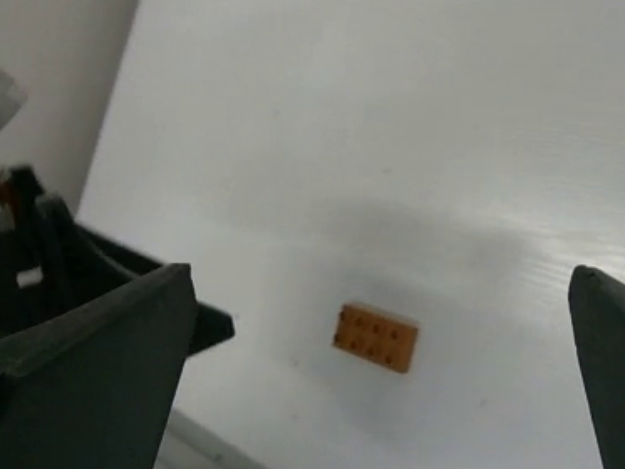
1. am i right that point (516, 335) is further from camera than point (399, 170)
no
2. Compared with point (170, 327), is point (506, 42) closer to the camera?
no
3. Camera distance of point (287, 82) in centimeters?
It's roughly 57.7 cm from the lens.
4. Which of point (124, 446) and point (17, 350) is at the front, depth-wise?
It's point (17, 350).
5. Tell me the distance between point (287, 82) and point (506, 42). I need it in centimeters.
About 21.4 cm apart.
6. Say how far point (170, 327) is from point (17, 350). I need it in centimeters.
Somewhere around 4.3 cm.
